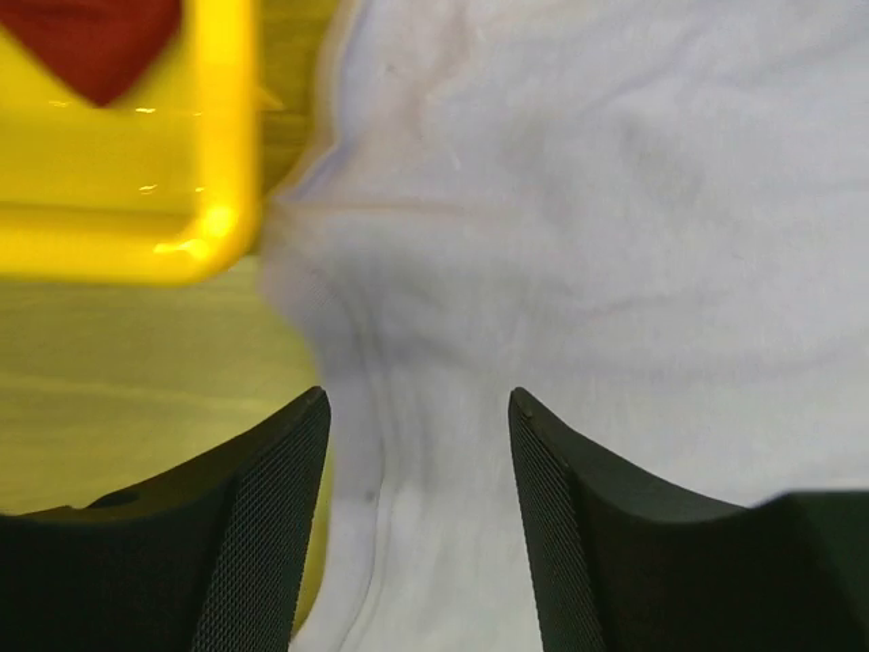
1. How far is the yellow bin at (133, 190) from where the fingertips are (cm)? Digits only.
11.3
